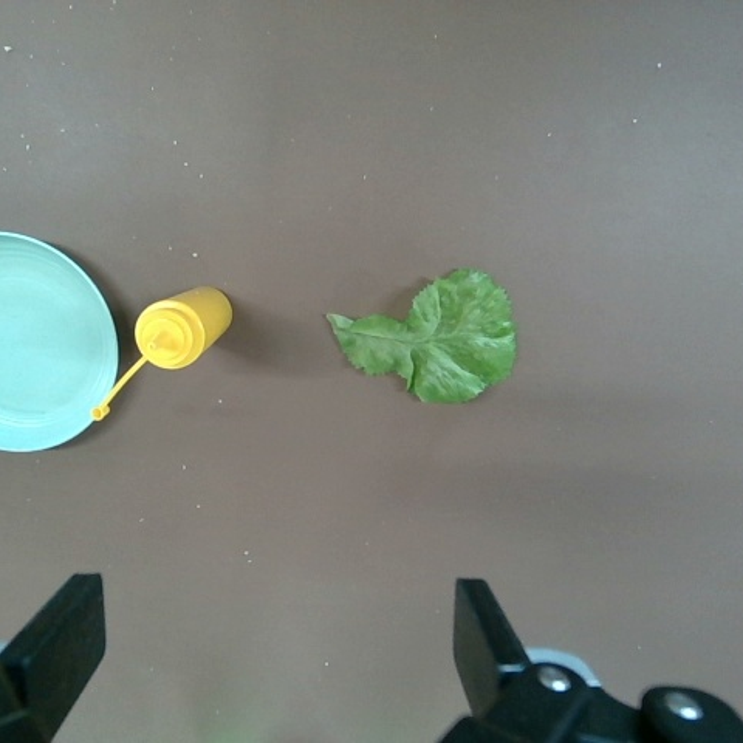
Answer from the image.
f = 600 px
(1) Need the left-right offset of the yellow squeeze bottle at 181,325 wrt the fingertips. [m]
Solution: Left: 0.081 m
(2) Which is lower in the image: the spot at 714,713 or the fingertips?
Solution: The spot at 714,713
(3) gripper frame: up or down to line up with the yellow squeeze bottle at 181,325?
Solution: Up
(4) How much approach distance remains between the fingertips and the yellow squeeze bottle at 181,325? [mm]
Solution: About 242 mm
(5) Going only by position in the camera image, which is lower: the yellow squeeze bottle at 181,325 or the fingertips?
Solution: The fingertips
